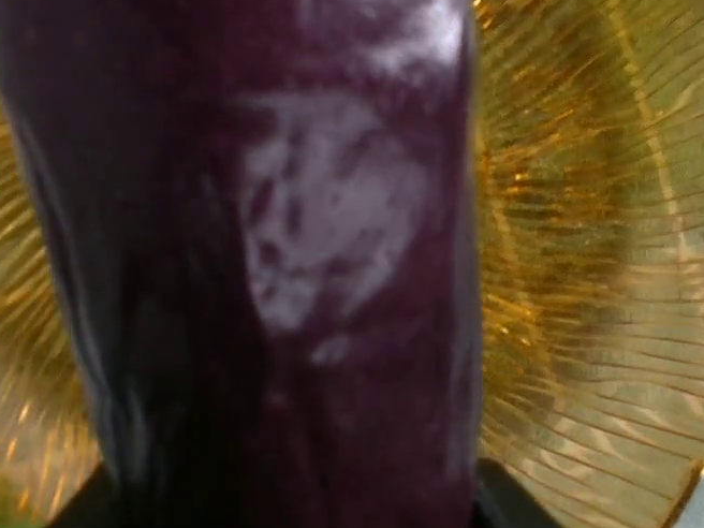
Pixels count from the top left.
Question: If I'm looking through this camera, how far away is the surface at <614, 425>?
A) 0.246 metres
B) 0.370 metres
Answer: A)

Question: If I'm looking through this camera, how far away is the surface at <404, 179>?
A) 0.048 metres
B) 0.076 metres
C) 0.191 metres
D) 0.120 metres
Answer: B)

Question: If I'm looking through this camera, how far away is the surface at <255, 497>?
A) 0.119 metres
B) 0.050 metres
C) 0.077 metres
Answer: C)

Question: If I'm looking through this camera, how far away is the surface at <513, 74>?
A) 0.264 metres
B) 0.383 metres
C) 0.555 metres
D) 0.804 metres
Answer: A)

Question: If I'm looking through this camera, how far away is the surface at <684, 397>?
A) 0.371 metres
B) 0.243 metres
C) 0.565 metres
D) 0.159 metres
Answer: B)

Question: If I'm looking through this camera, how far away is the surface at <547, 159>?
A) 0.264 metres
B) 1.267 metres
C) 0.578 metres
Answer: A)

